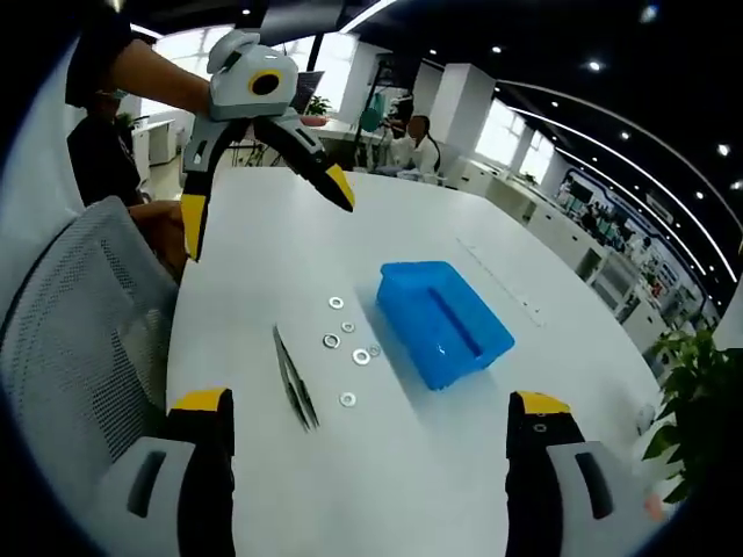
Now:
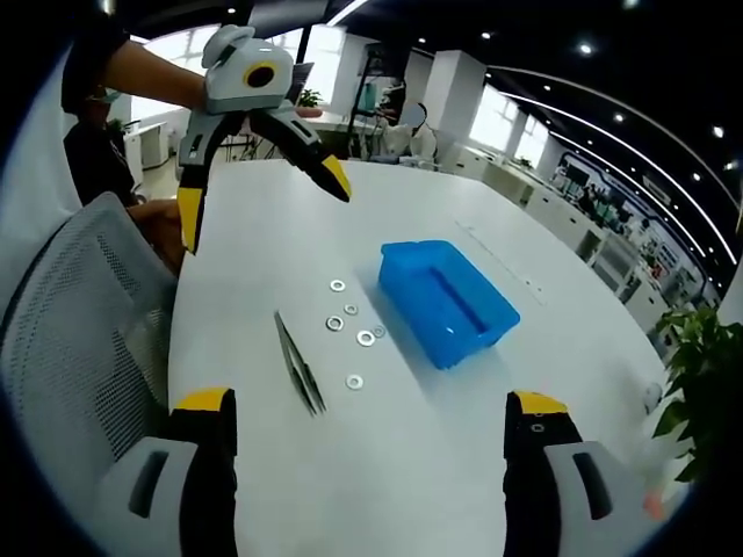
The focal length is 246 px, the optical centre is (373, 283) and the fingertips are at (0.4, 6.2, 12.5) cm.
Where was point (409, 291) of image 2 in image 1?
[406, 312]
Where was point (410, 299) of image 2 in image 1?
[407, 321]
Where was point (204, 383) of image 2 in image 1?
[202, 385]
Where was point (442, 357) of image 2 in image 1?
[436, 379]
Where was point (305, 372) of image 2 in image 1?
[300, 388]
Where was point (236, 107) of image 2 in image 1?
[240, 114]
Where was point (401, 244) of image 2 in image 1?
[400, 264]
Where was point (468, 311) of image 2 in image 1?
[464, 334]
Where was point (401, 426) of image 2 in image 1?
[392, 444]
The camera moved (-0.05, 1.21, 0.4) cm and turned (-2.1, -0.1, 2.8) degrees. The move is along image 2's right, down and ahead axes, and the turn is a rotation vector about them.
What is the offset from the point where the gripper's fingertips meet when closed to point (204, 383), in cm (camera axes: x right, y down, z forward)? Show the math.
Match in image 1: (202, 385)
Lens distortion: too large to triangulate
Depth by eye ≈ 17.3 cm
Right of the camera ≈ -15.5 cm
Down from the camera ≈ 9.2 cm
From the fingertips = (right, down, depth) - fingertips = (-15.5, 9.2, 17.3) - (0.4, 6.2, 12.5) = (-15.9, 3.0, 4.8) cm
Would the fingertips close on that exact spot? no
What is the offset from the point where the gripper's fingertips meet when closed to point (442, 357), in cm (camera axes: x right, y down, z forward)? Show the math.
Match in image 1: (436, 379)
Lens distortion: small
Without the rotation = (436, 379) rotated by (2.1, 0.1, -2.8) degrees = (440, 366)
Disparity in y = 366 - 357 = 9 px, too small to triangulate
Depth by eye ≈ 23.9 cm
Right of the camera ≈ 7.2 cm
Down from the camera ≈ 7.7 cm
From the fingertips = (right, down, depth) - fingertips = (7.2, 7.7, 23.9) - (0.4, 6.2, 12.5) = (6.8, 1.5, 11.4) cm
Would the fingertips close on that exact spot? no
